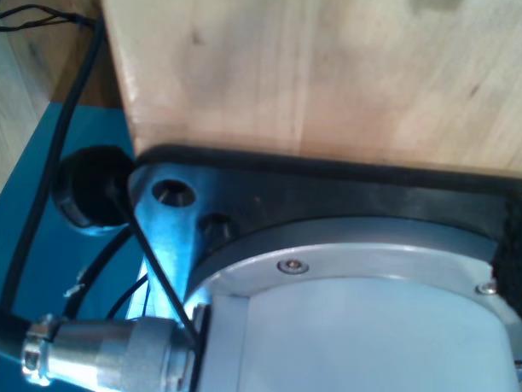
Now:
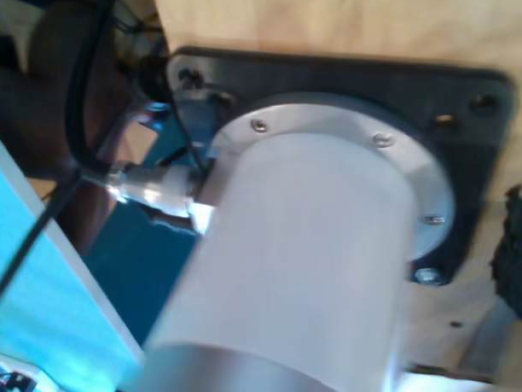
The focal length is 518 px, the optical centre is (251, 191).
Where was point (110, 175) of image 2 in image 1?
[27, 347]
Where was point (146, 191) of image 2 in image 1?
[91, 369]
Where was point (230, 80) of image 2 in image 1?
[243, 197]
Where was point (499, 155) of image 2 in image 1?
out of view
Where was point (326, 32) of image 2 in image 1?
[425, 134]
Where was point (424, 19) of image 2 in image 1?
out of view
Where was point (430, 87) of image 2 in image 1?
out of view
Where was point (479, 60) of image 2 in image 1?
out of view
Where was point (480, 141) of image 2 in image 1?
out of view
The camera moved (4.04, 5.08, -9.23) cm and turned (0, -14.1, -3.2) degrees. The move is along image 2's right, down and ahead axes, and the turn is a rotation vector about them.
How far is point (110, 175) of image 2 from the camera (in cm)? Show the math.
Same point in image 1: (27, 347)
Lens distortion: small
Without the rotation = (27, 347) rotated by (0, 14.1, 3.2) degrees = (159, 327)
Disparity in y = 327 - 175 = 152 px
Pixels from centre = 327 - 191 = 136 px
Depth = (focal length × move down - pixels from centre × move ahead) / disparity = (518 × 5.08 - 136 × (-9.23)) / 152 = (2631.44 - (-1255.28)) / 152 = 3886.72 / 152 = 25.6 cm
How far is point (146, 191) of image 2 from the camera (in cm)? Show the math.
Same point in image 1: (91, 369)
Lens distortion: small
Without the rotation = (91, 369) rotated by (0, 14.1, 3.2) degrees = (214, 356)
Disparity in y = 356 - 191 = 165 px
Pixels from centre = 356 - 191 = 165 px
Depth = (focal length × move down - pixels from centre × move ahead) / disparity = (518 × 5.08 - 165 × (-9.23)) / 165 = (2631.44 - (-1522.95)) / 165 = 4154.39 / 165 = 25.2 cm
